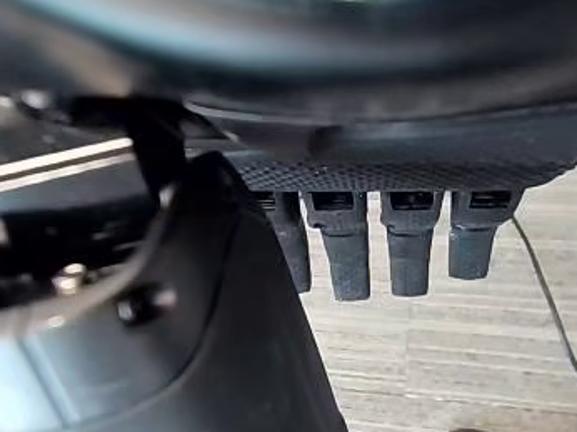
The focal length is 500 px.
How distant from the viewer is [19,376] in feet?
0.162

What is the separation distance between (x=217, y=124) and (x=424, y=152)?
0.028 m

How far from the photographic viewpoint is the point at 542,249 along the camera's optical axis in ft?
1.997

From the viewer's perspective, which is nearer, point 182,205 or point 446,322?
point 182,205

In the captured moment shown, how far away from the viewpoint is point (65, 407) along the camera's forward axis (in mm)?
50

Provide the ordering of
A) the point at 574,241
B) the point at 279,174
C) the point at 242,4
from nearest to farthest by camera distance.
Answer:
the point at 242,4
the point at 279,174
the point at 574,241

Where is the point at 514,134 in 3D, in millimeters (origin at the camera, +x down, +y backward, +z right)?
(-11, -62, 29)

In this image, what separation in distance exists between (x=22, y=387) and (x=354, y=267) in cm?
13.0

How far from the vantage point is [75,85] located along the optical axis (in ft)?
0.182

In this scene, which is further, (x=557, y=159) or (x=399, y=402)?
(x=399, y=402)

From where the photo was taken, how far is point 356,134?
64 mm

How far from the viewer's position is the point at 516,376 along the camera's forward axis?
59.4 centimetres

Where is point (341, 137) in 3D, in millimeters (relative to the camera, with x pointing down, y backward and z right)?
(-10, -65, 7)

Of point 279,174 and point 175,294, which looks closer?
point 175,294

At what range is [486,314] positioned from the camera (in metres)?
0.621

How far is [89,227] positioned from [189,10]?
0.96 inches

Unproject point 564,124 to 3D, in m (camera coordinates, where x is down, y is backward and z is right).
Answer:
(-0.012, -0.061, 0.036)

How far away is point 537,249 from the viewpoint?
2.004ft

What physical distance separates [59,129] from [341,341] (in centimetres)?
66.4

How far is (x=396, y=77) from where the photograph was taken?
5.4cm

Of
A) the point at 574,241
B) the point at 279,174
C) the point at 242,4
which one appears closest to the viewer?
the point at 242,4

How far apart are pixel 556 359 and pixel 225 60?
2.152 feet

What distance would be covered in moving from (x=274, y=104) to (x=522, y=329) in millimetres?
638
